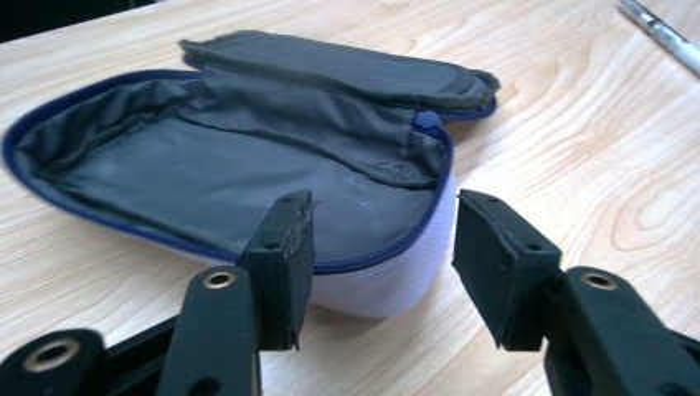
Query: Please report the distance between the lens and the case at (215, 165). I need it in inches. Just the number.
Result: 8.6
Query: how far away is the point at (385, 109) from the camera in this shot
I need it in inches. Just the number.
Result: 8.3
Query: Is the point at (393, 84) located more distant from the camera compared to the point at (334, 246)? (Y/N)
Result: Y
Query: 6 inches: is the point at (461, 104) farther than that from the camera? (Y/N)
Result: Y
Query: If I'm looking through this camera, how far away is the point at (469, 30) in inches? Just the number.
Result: 12.9
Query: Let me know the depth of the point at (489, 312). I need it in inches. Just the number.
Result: 3.2
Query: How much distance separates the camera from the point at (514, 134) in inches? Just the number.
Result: 9.3
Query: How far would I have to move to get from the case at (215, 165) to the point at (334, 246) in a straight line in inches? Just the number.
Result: 3.7
